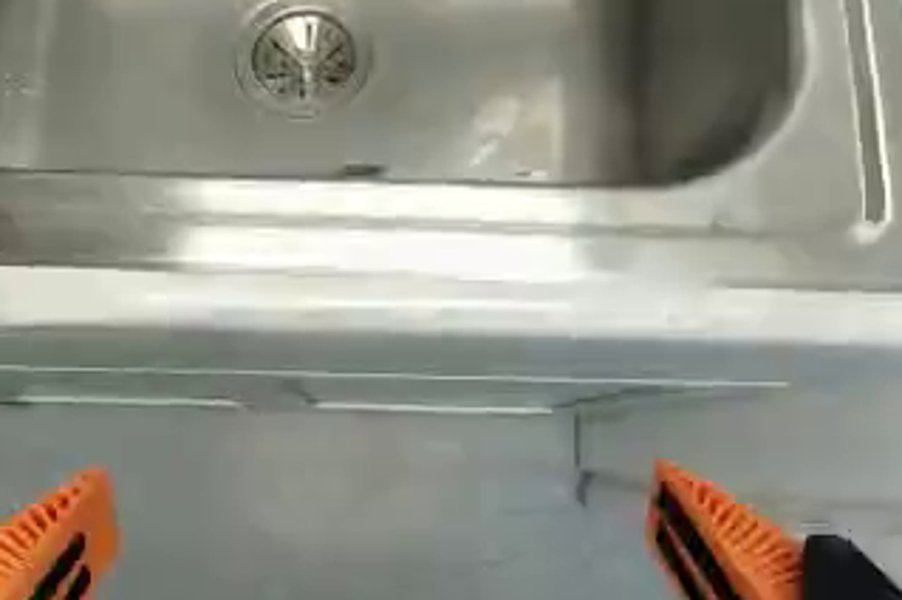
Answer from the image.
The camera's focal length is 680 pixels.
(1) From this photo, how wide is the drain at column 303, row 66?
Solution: My estimate is 9.9 cm.
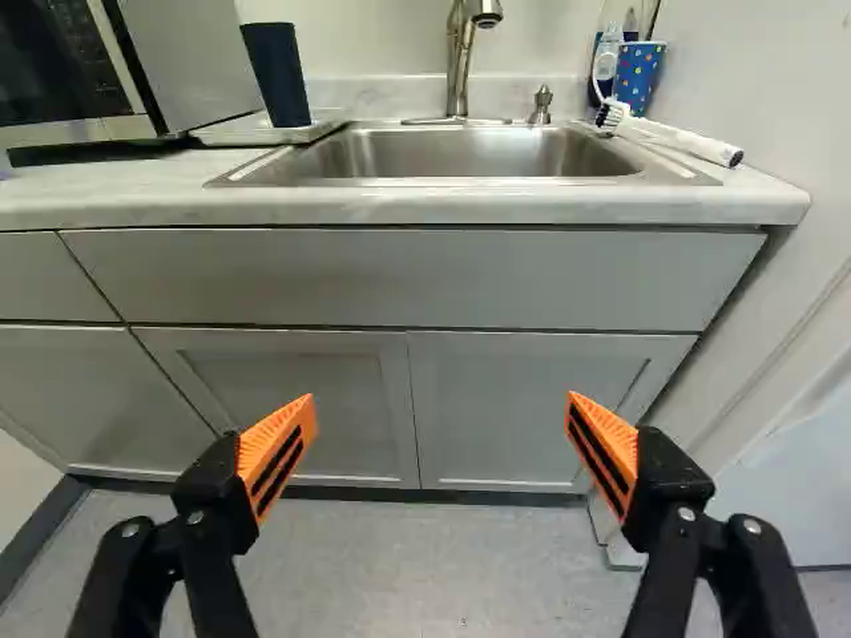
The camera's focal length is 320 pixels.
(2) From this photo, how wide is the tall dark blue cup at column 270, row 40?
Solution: My estimate is 7.5 cm.
